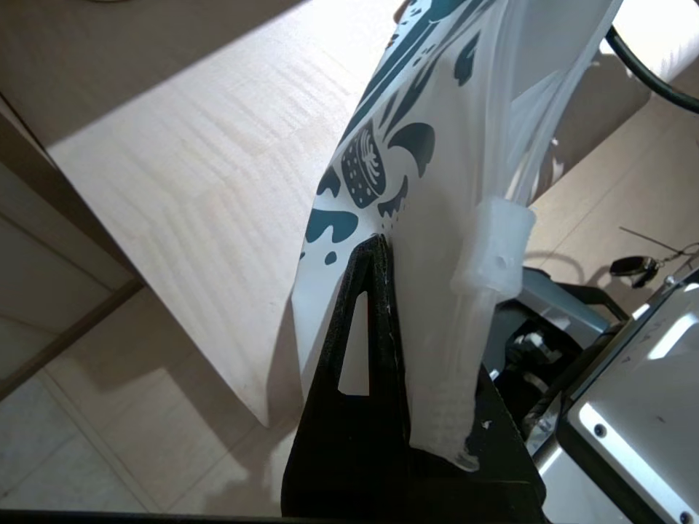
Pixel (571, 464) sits 398 millimetres from the camera.
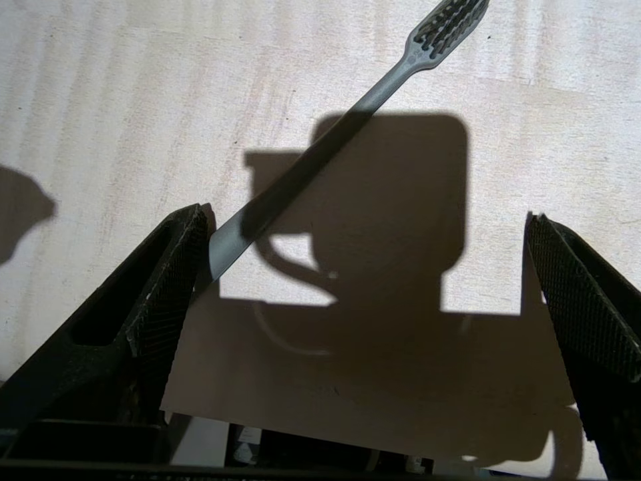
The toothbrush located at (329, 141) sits 127 millimetres from the camera.
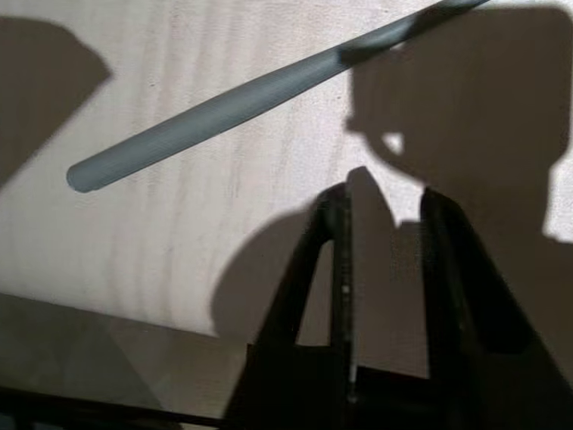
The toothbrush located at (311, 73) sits 152 millimetres from the camera.
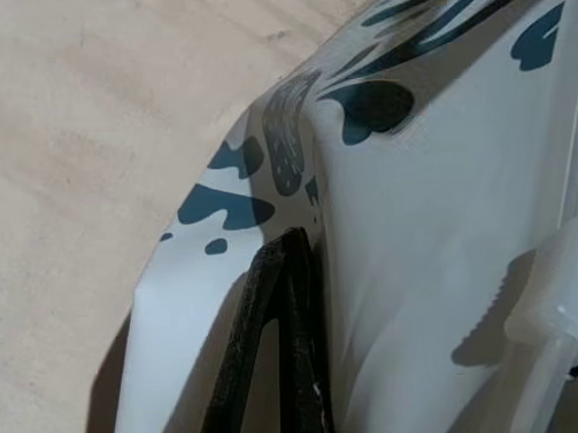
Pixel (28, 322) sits 189 millimetres from the camera.
